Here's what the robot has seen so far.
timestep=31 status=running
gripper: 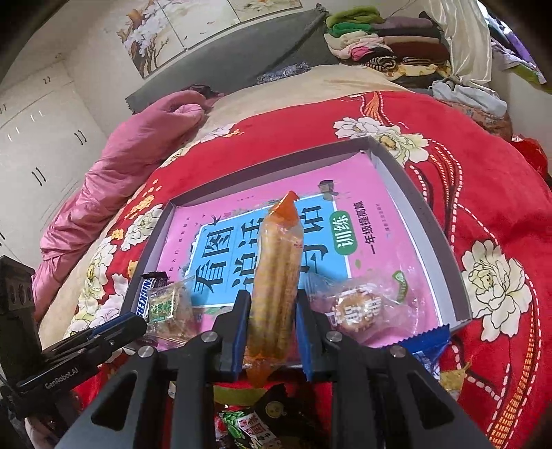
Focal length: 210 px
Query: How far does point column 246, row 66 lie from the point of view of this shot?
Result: 1368mm.
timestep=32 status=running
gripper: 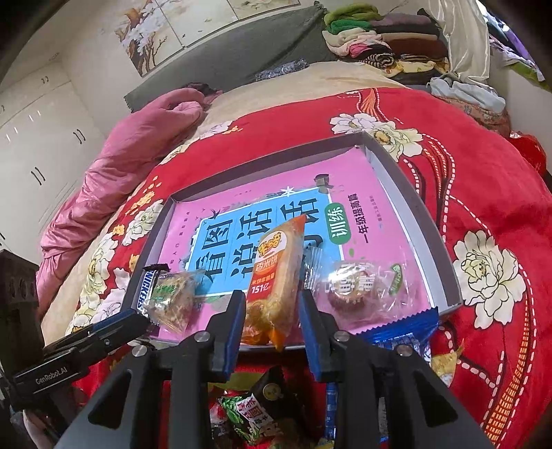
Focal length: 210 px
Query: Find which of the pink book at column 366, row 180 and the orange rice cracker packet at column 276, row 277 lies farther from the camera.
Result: The pink book.
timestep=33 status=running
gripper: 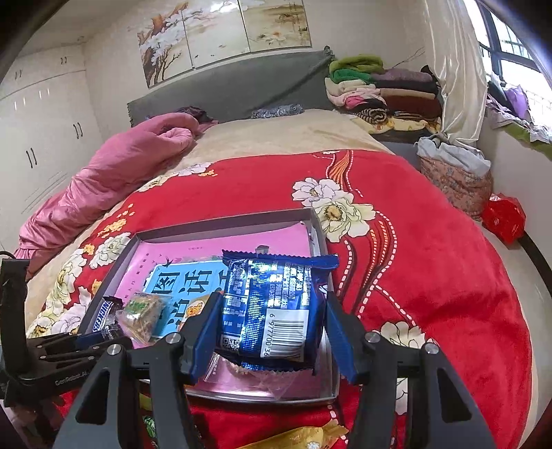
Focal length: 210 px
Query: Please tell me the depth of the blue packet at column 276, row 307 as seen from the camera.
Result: 101mm.
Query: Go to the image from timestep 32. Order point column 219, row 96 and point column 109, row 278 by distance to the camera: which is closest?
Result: Point column 109, row 278.
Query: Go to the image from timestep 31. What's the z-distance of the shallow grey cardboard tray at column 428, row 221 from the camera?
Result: 129mm.
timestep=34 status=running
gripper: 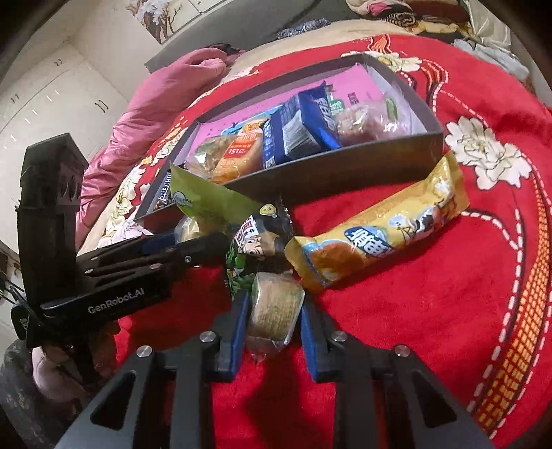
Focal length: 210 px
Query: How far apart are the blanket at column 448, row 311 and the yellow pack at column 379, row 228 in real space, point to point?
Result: 54mm.
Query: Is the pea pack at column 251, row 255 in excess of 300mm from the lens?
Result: No.
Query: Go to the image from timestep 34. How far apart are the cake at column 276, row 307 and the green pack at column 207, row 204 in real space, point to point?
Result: 83mm.
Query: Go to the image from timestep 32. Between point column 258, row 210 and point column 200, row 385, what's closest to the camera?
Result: Point column 200, row 385.
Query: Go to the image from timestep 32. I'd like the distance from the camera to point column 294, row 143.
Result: 323mm.
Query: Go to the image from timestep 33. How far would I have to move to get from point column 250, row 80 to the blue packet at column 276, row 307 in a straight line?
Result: 2073mm.
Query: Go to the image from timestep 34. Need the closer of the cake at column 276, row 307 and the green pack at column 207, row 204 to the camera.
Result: The cake.
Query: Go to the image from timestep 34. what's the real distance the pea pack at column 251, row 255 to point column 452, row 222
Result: 118mm.
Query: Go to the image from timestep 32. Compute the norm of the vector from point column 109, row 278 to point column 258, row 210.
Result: 292mm.
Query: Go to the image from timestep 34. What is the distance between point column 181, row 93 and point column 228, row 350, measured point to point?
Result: 898mm.
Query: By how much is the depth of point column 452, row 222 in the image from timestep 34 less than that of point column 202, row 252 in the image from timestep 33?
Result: 202mm.
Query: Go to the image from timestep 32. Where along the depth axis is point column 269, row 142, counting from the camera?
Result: 360mm.
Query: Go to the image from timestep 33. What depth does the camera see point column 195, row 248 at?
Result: 297mm.
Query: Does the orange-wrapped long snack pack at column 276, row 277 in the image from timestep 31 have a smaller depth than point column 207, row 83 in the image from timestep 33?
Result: Yes.
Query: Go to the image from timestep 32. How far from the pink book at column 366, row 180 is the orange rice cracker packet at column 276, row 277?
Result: 148mm.
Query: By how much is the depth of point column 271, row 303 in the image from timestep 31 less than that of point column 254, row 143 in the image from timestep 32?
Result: 280mm.
